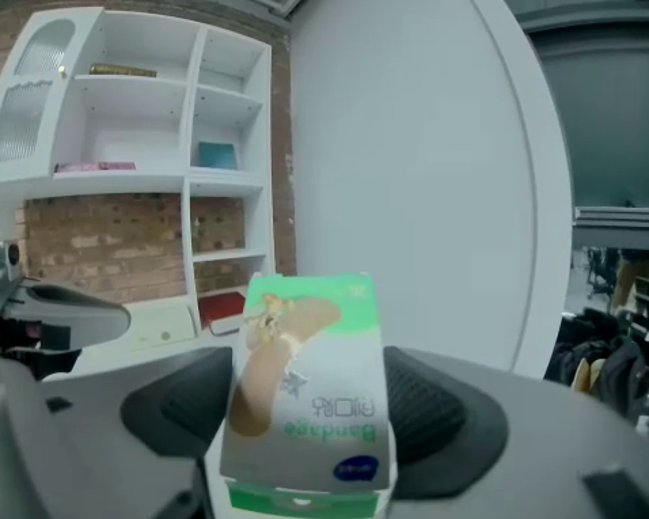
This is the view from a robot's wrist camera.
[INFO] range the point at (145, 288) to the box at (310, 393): 96 centimeters.
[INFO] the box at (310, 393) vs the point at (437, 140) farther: The point at (437, 140).
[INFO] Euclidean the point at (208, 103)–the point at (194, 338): 85 centimeters.
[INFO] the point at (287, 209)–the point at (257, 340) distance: 110 centimeters.
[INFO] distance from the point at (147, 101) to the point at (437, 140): 101 centimeters.
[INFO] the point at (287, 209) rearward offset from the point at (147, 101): 68 centimeters.
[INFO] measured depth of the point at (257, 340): 9 centimeters.
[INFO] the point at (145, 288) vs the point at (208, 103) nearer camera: The point at (208, 103).
